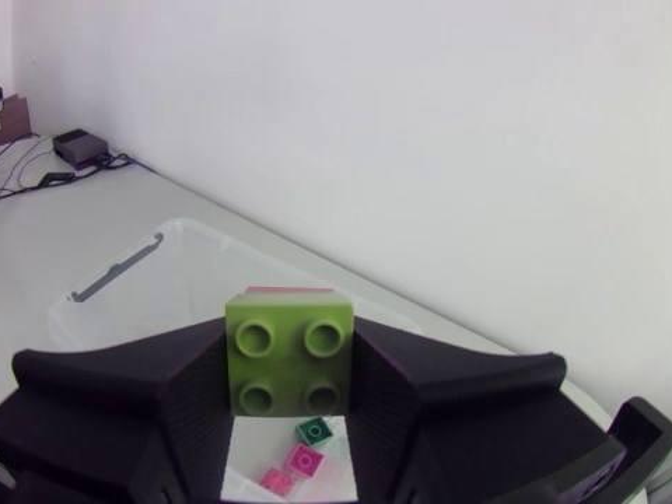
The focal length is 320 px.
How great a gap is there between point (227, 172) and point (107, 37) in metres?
0.602

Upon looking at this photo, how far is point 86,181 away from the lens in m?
0.623

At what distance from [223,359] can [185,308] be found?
0.320 meters

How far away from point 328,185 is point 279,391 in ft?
1.548

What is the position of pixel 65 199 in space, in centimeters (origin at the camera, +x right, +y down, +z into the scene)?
(-63.8, -11.9, 54.7)

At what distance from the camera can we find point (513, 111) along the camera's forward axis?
0.344 meters

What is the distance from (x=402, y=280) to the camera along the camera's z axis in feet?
1.824

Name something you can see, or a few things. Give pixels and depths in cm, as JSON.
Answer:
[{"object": "lime-green duplo brick", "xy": [289, 353], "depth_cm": 8.2}]

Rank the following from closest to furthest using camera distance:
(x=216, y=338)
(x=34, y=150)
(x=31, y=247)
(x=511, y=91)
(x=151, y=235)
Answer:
1. (x=216, y=338)
2. (x=151, y=235)
3. (x=511, y=91)
4. (x=31, y=247)
5. (x=34, y=150)

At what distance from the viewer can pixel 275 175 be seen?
1.862ft

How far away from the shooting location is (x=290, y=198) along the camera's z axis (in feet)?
1.887

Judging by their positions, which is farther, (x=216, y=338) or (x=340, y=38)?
(x=340, y=38)

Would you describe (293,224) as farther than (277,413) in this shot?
Yes

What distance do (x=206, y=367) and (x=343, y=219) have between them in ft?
1.629

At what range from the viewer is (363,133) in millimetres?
457

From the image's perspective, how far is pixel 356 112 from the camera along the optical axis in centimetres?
44.3

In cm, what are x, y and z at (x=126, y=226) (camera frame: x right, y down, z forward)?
(-41.4, -4.8, 53.5)

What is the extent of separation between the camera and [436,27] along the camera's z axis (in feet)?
1.077
